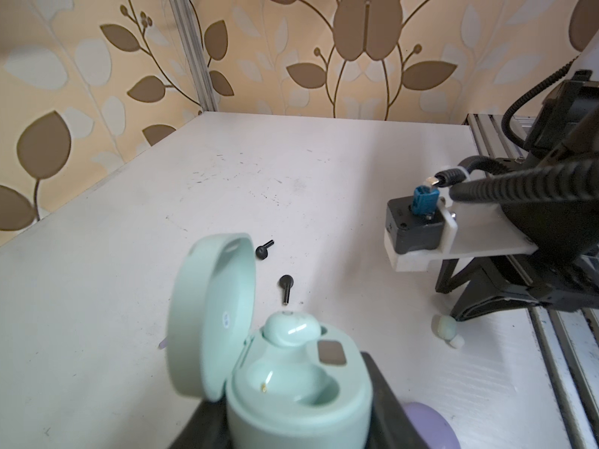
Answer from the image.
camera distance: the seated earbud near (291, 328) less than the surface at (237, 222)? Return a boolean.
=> true
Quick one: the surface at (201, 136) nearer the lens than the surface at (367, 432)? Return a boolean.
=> false
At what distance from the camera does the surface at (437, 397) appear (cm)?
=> approx. 21 centimeters
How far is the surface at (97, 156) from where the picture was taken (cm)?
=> approx. 53 centimeters
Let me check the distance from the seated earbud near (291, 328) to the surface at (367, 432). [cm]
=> approx. 4 centimeters
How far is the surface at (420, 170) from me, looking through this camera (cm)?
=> approx. 44 centimeters
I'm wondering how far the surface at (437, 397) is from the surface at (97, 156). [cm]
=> approx. 68 centimeters
